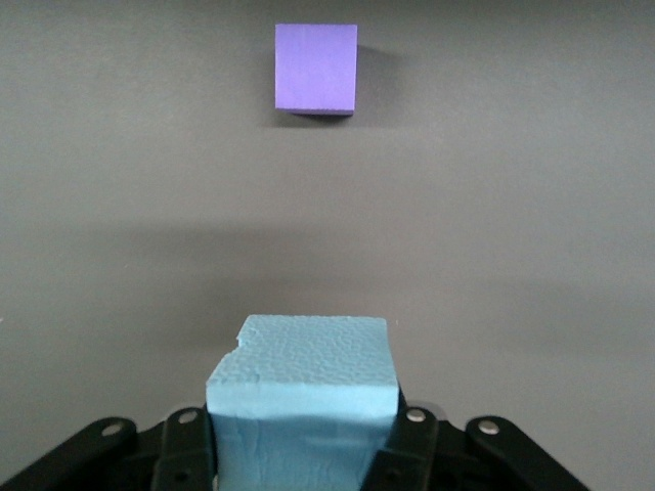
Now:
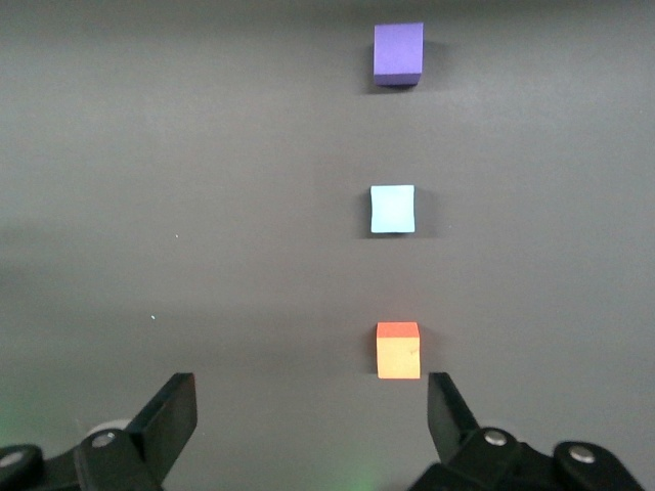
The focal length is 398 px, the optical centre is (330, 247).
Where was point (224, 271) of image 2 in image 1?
[77, 375]
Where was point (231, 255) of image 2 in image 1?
[85, 353]
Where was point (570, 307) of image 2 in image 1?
[555, 427]
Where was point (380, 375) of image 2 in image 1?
out of view
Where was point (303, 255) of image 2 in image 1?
[189, 356]
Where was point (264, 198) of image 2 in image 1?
[126, 277]
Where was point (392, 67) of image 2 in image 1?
[306, 97]
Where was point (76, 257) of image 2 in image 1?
out of view
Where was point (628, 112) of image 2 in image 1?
out of view
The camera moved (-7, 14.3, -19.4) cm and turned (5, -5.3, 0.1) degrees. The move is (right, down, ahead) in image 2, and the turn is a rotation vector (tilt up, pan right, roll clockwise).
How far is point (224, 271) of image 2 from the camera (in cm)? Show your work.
Same point in image 1: (77, 375)
Lens distortion: small
With the camera's turn undone = (77, 375) rotated by (-5, 5.3, -0.1) degrees = (119, 407)
Parallax in y = 407 - 271 = 136 px
Pixels from centre = 407 - 247 = 160 px
Depth = (focal length * move down - pixels from centre * move ahead) / parallax = (398 * 14.3 - 160 * (-19.4)) / 136 = (5691.4 - (-3104)) / 136 = 8795.4 / 136 = 64.7 cm
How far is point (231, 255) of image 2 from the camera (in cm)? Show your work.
Same point in image 1: (85, 353)
Lens distortion: small
With the camera's turn undone = (85, 353) rotated by (-5, 5.3, -0.1) degrees = (128, 385)
Parallax in y = 385 - 255 = 130 px
Pixels from centre = 385 - 247 = 138 px
Depth = (focal length * move down - pixels from centre * move ahead) / parallax = (398 * 14.3 - 138 * (-19.4)) / 130 = (5691.4 - (-2677.2)) / 130 = 8368.6 / 130 = 64.4 cm
